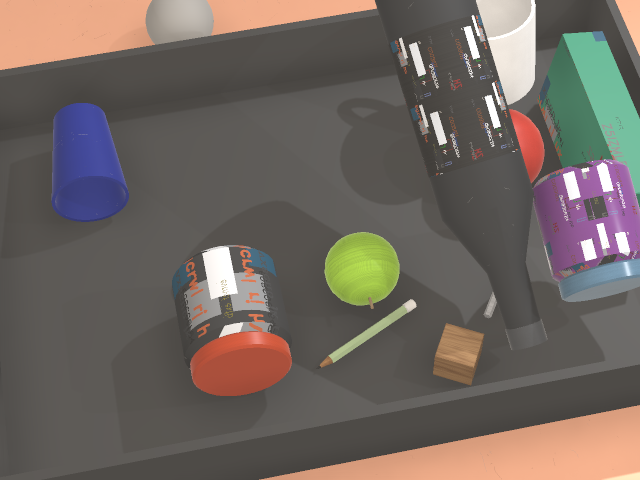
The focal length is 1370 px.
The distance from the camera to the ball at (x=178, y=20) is 1272 millimeters.
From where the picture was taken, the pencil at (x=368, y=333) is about 1138 millimeters away.
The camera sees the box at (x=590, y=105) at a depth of 1160 millimeters.
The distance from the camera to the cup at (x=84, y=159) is 1172 millimeters.
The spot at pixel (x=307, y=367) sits 1130 millimeters from the camera.
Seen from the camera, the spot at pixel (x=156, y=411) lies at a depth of 1110 millimeters.
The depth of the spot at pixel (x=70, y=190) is 1217 millimeters.
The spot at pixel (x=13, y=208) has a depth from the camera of 1223 millimeters.
